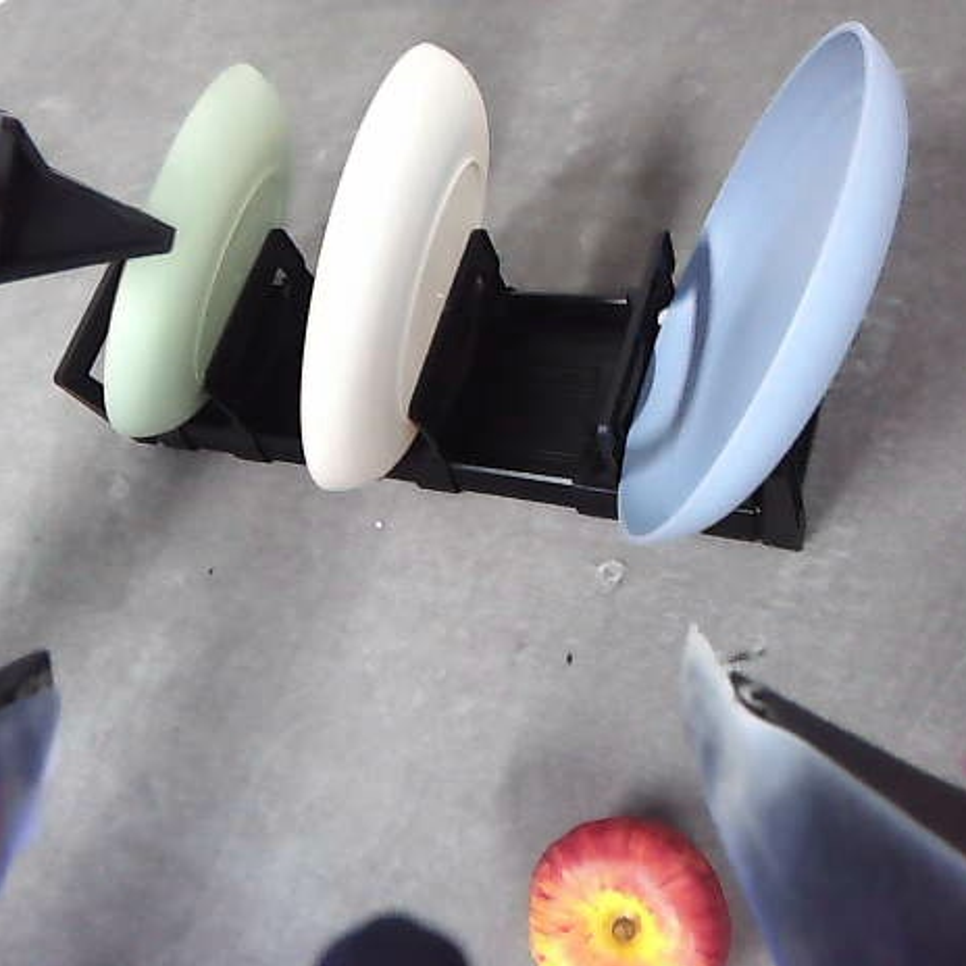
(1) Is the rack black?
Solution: Yes, it is black.
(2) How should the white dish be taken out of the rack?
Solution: Grip it by its upper rim and lift it straight up so it clears the dividers.
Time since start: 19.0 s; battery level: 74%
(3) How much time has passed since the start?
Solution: 19.0 seconds have passed since the start.
(4) displacement to the apple seen at 631,912, fingertip origin, gripper axes
Solution: 8.7cm right, 17.8cm down and 13.4cm forward
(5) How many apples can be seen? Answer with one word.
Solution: One
